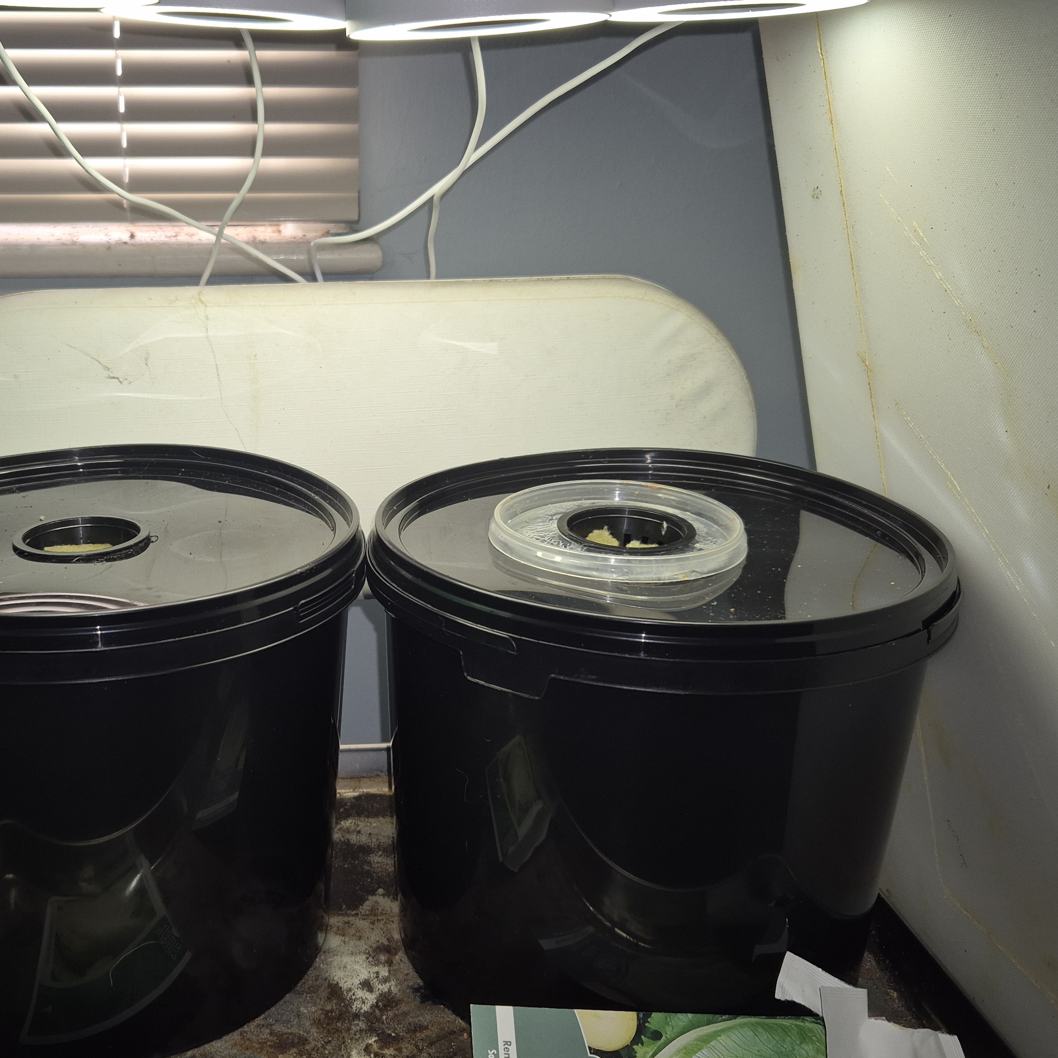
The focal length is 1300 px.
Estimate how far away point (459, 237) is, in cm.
88.7
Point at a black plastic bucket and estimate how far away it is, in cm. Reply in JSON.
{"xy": [646, 720], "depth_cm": 51.3}
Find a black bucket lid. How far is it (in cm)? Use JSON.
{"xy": [668, 563], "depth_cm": 57.2}
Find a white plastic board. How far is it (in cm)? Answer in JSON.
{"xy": [328, 375], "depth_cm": 78.7}
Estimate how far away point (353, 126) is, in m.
0.863
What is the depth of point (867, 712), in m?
0.529
